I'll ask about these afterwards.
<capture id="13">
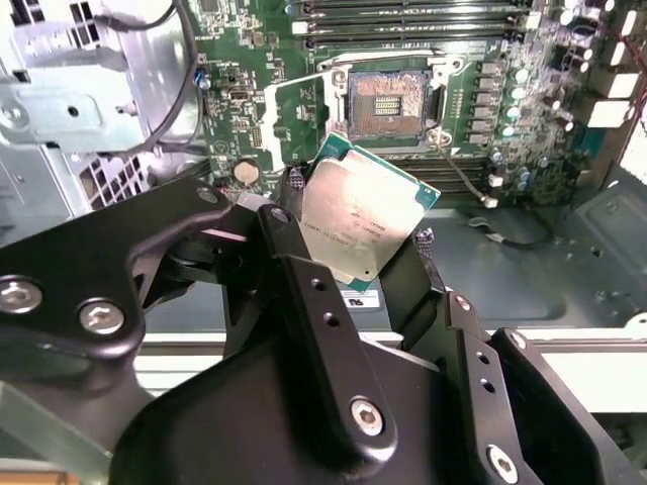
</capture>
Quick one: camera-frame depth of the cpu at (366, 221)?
6 inches
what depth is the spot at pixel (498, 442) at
3 inches
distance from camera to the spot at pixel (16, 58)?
8 inches
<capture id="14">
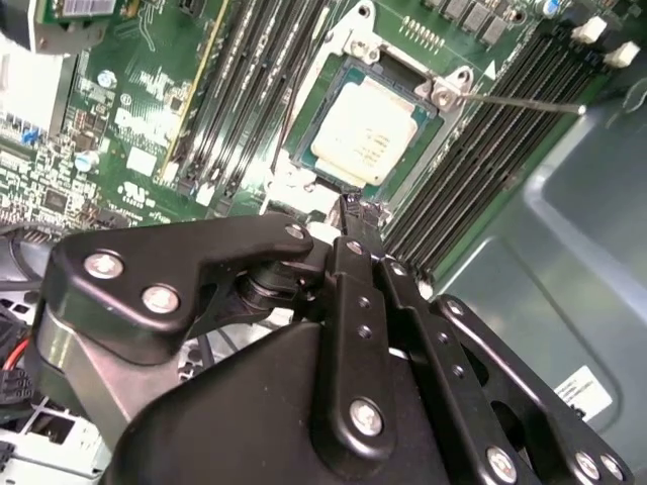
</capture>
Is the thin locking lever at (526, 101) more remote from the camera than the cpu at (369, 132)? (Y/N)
N
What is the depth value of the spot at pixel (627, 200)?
6 inches
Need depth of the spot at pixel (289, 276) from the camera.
4 inches
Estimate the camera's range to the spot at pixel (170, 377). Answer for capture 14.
3 inches
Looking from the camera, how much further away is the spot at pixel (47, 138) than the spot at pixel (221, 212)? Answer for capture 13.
5 inches
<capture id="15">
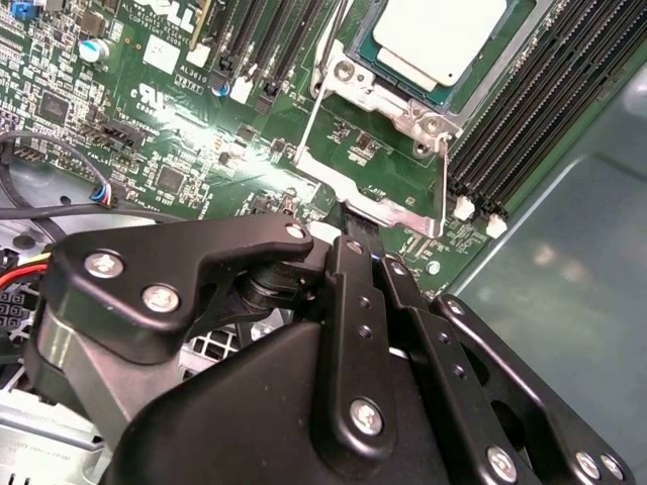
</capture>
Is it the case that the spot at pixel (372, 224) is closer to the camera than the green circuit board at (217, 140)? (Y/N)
Y
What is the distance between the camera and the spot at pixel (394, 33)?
6 inches
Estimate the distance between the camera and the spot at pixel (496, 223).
8 inches
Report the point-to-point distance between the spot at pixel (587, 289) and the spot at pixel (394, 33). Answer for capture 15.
5 inches
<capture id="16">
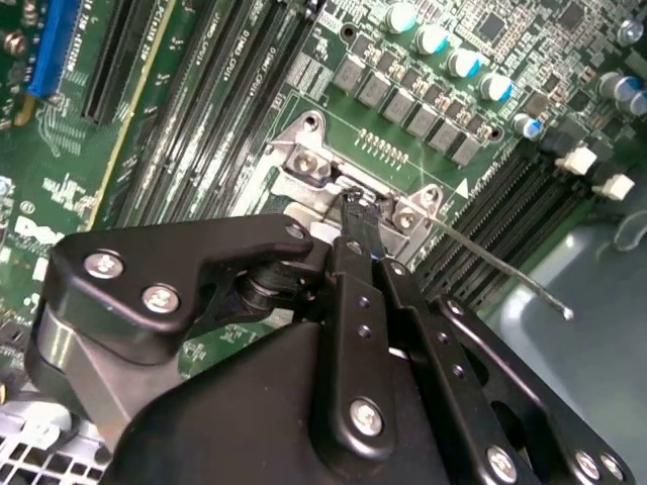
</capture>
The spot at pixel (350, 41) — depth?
5 inches
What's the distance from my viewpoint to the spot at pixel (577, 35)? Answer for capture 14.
7 inches
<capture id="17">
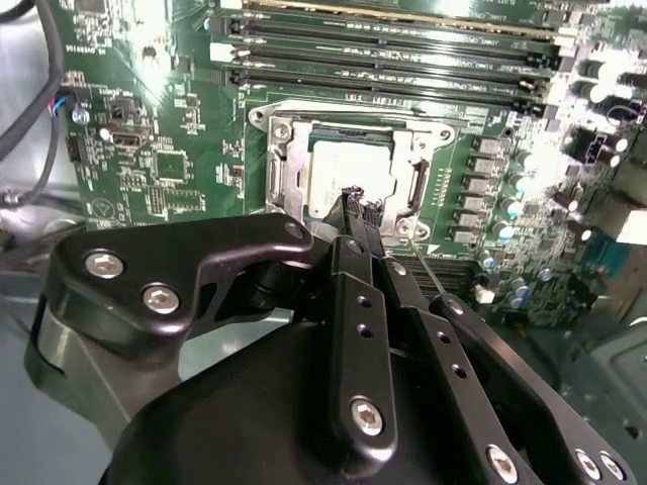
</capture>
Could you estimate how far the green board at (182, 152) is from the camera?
8 inches
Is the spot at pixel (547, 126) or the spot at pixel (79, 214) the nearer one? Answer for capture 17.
The spot at pixel (547, 126)
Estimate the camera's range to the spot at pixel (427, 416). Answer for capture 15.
3 inches
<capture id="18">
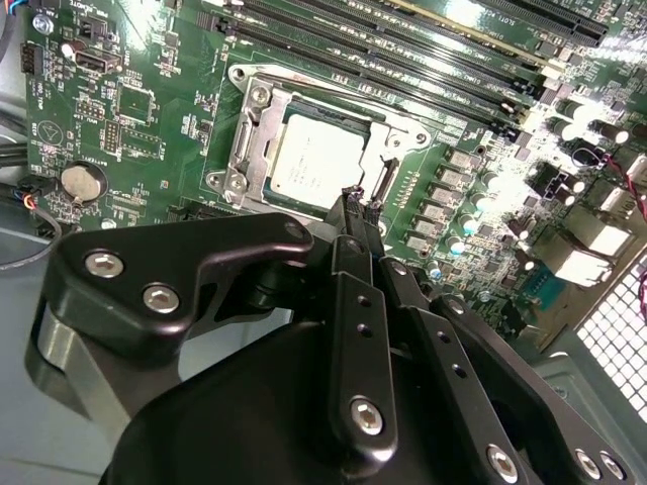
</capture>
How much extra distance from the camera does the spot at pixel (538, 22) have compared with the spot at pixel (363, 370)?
4 inches
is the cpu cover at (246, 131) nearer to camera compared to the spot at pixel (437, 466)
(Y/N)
N
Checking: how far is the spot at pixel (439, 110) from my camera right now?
8 inches
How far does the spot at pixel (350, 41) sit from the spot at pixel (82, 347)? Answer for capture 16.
5 inches
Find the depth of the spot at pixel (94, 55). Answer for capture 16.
5 inches
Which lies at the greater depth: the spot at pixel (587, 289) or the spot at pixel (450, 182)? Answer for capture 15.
The spot at pixel (450, 182)
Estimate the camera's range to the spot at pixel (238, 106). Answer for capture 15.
7 inches
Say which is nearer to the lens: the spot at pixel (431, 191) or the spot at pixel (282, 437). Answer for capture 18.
The spot at pixel (282, 437)
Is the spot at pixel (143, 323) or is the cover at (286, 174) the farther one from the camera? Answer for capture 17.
The cover at (286, 174)
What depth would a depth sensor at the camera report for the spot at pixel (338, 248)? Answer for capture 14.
5 inches
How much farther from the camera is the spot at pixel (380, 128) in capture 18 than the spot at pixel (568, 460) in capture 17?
4 inches
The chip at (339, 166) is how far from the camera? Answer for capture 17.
8 inches
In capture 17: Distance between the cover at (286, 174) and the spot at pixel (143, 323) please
6 inches
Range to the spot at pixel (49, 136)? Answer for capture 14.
8 inches
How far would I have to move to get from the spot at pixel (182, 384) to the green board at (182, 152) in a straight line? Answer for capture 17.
6 inches
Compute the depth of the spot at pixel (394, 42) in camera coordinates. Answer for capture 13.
11 inches
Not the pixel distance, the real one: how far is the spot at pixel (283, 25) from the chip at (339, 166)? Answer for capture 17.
3 inches
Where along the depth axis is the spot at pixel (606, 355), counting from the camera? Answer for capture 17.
8 inches
